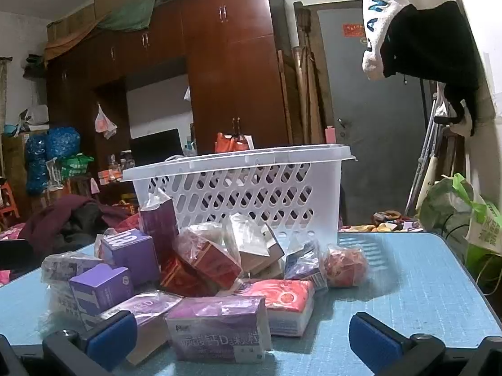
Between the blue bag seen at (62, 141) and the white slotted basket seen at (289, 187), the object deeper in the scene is the blue bag.
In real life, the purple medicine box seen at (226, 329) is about 0.066 metres long.
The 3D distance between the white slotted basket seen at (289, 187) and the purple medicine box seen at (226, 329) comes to 0.199 metres.
